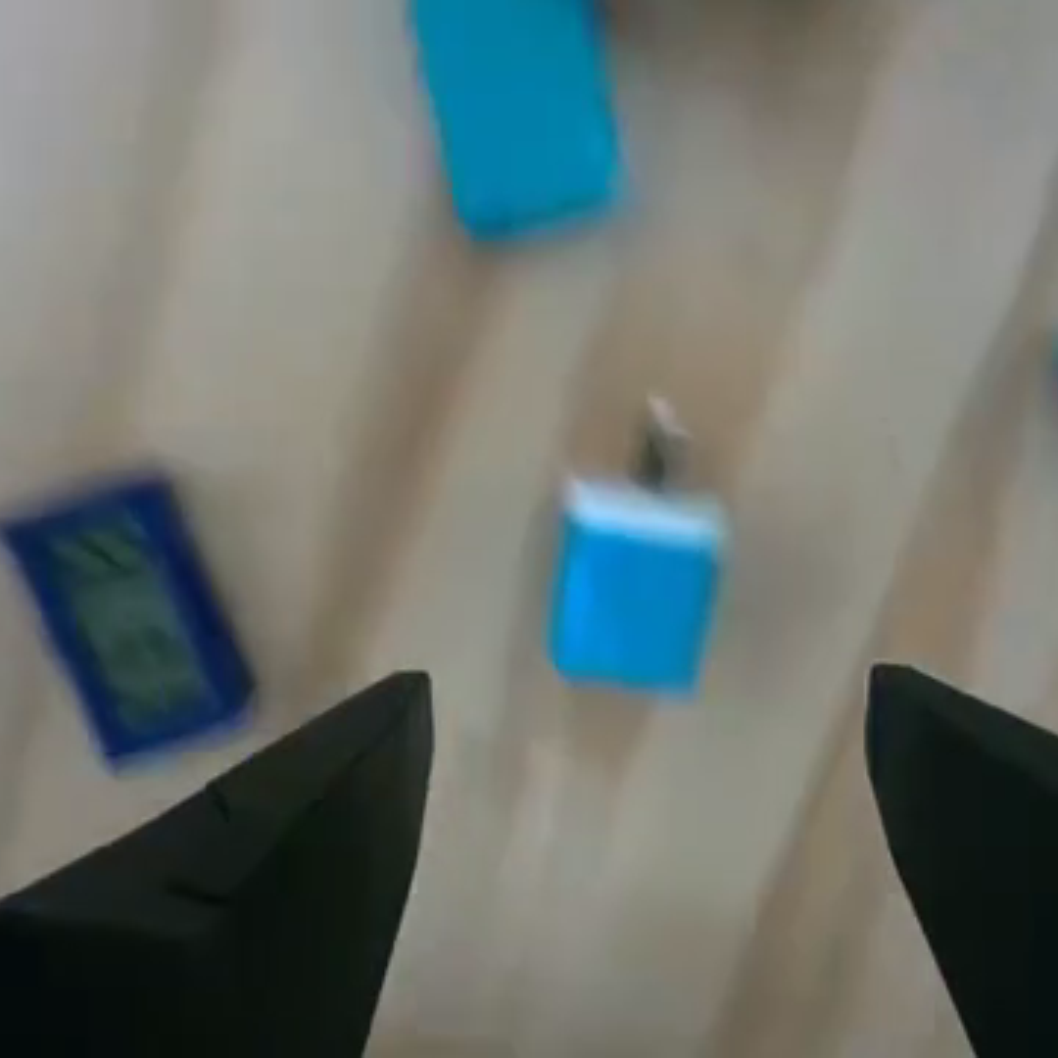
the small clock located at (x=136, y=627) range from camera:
8.2 inches.
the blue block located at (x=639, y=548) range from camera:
7.4 inches.
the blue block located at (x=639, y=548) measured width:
1.3 inches.
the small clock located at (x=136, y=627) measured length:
2.3 inches.
